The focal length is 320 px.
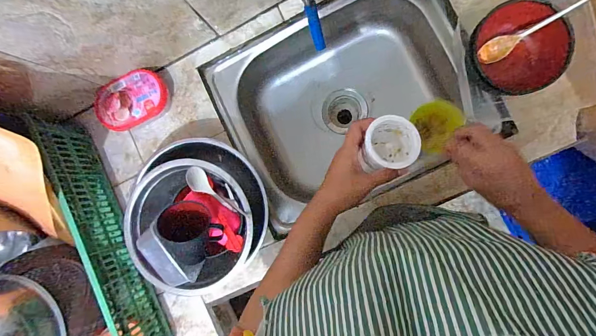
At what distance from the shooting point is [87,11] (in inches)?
17.69

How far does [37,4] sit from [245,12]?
0.33 metres

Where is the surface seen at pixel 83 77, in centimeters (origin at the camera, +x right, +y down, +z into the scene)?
(-40.0, -16.8, 58.8)

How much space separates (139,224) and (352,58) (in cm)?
58.7

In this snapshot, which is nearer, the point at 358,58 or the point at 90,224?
the point at 90,224

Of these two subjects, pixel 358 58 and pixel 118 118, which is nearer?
pixel 118 118

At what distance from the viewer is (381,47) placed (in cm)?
73.4

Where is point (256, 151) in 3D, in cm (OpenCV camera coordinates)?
(-8.9, -3.5, 67.4)

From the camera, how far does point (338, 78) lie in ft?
2.56

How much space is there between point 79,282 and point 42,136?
0.28 m

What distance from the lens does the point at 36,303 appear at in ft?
1.81

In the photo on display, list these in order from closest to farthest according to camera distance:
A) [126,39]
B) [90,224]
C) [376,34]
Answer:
1. [126,39]
2. [90,224]
3. [376,34]

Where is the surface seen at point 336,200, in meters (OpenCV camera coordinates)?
(0.053, 0.044, 0.435)

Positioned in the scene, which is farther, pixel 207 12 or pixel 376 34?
pixel 376 34

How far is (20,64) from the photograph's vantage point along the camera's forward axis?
49.2 centimetres

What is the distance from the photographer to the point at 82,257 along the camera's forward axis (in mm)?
544

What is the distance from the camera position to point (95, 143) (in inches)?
27.30

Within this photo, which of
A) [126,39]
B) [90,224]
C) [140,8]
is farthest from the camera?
[90,224]

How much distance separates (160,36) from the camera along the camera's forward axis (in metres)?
0.57

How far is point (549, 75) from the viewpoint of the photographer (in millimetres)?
500

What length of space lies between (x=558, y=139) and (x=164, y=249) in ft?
2.28

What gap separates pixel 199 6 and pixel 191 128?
0.791 feet
